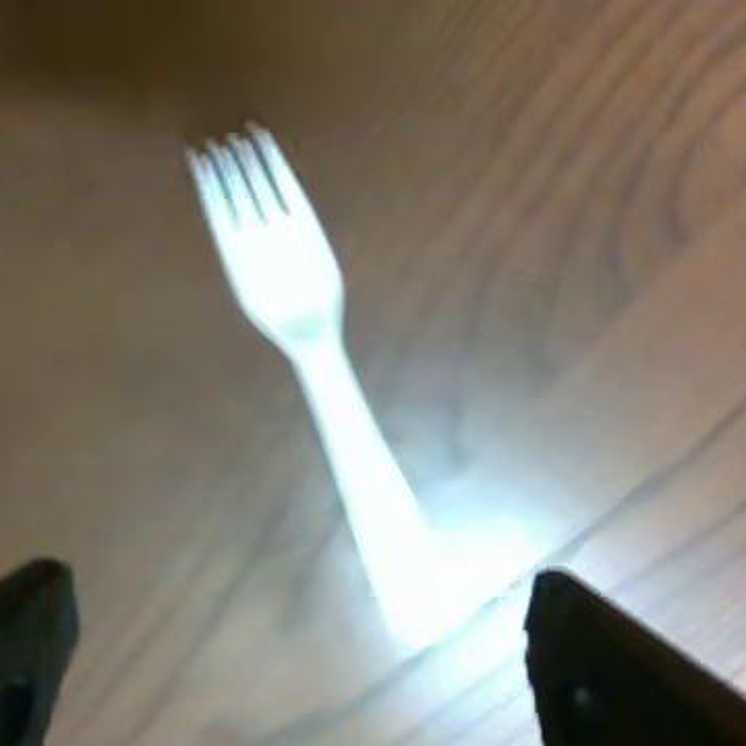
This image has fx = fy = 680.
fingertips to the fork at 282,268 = 106 mm
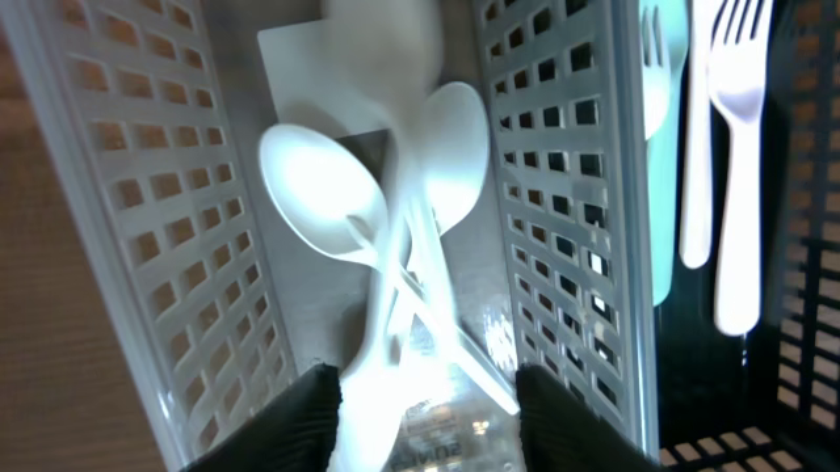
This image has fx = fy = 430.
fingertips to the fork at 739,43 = 193 mm
